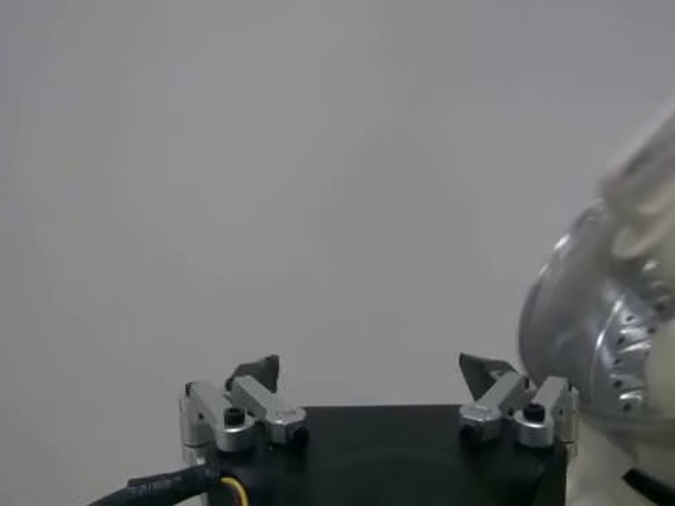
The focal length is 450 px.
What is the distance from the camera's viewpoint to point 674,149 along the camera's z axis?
33.7cm

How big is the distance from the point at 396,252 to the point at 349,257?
0.204ft

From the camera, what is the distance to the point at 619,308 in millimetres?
330

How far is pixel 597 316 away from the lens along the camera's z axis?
33.1 centimetres

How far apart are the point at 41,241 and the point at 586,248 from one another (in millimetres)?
665

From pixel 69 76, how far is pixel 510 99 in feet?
1.888

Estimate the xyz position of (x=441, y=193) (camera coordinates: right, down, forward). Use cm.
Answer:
(13.6, -7.7, 58.6)

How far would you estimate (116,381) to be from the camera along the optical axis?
2.111 feet

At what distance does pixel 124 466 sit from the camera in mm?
658

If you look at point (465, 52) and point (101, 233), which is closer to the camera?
point (465, 52)

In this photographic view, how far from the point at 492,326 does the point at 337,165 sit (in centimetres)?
29.8

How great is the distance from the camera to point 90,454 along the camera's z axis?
2.163 ft

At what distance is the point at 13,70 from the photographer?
23.79 inches

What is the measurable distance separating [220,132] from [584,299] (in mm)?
469

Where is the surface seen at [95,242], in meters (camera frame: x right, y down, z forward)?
(-0.331, -0.014, 0.622)

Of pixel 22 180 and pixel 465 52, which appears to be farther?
pixel 22 180

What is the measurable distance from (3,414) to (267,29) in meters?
0.660

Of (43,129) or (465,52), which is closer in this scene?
(465,52)

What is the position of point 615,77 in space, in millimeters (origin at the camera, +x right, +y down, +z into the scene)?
(349, -220, 557)

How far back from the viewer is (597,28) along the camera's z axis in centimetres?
55.2

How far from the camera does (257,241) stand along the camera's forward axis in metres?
0.608
